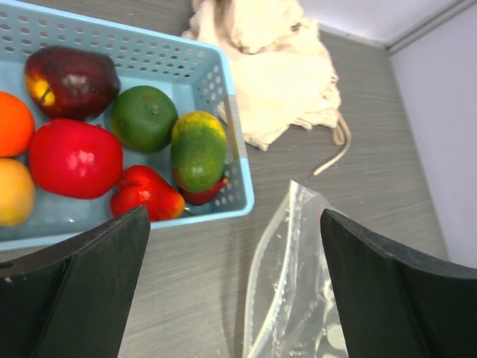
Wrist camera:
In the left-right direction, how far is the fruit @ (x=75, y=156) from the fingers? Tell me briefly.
To line the gripper up with the fruit @ (x=75, y=156), it needs to move 0.141 m left.
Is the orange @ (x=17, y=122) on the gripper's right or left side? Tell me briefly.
Measured against the claw, the orange @ (x=17, y=122) lies left.
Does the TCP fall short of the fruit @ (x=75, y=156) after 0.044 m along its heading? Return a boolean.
True
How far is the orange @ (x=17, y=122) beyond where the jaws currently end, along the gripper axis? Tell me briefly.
Measured along the approach axis, the fingertips are short of the orange @ (x=17, y=122) by 0.113 m.
